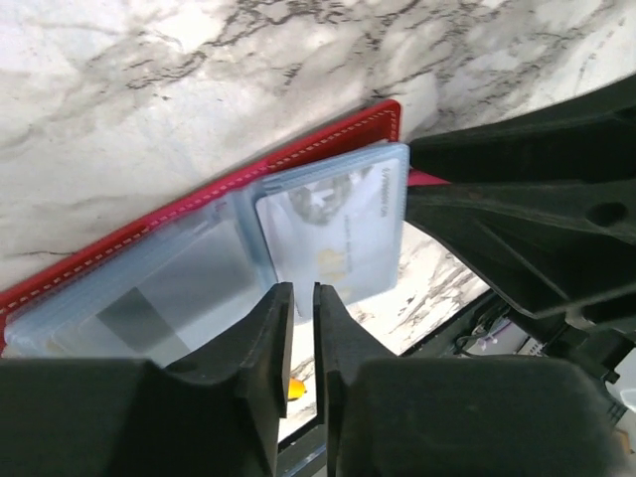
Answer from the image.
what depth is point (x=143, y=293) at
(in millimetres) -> Its depth is about 117 mm.
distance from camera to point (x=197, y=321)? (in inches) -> About 5.4 in.
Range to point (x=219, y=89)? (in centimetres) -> I'd estimate 11.0 cm.
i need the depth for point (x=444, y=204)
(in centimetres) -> About 15.0 cm from the camera.
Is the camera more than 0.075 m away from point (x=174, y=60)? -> Yes.
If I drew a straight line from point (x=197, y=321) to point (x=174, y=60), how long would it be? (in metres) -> Best guess: 0.085 m.
